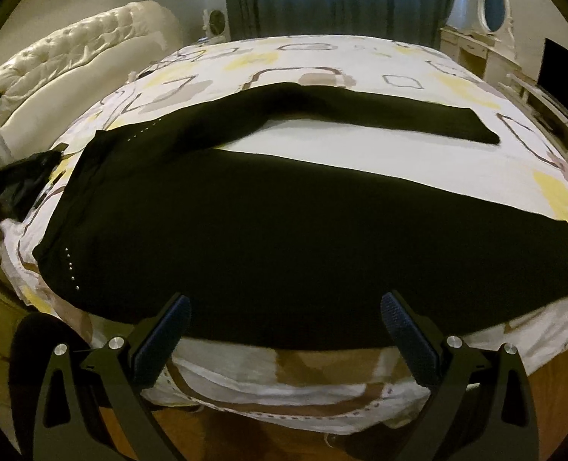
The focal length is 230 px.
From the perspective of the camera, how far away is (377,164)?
262 mm

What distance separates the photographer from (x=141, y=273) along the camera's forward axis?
19.9cm

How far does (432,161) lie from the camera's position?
0.261 meters

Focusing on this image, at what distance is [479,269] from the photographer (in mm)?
164

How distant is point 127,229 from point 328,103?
341 millimetres

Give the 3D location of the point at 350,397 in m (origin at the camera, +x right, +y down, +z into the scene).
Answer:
(0.064, 0.161, 0.175)

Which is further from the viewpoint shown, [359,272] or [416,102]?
[416,102]

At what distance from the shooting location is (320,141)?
0.296 meters

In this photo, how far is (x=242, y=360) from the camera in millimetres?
174

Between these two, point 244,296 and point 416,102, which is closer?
point 244,296

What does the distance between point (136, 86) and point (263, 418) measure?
1.226 metres

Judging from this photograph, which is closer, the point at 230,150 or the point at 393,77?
the point at 230,150

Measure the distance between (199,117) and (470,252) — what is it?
1.319 ft

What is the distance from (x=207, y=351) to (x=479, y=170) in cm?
42.1

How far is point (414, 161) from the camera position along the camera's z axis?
262 millimetres

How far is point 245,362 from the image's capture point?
0.173 meters

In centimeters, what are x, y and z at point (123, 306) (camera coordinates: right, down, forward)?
(-16.0, 7.5, 18.1)
